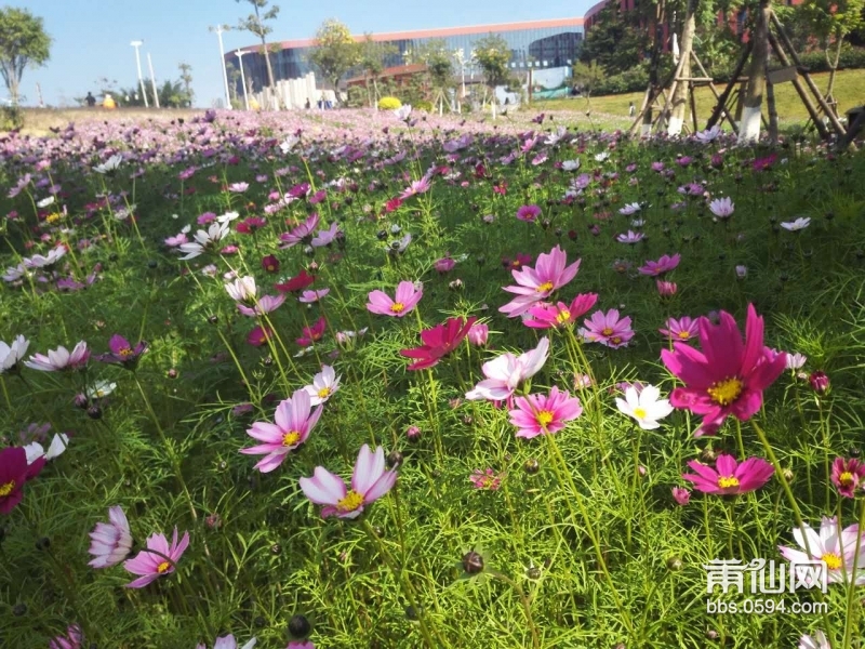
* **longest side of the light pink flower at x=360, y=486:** 8.0cm
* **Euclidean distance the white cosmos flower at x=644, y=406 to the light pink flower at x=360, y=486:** 27.4cm
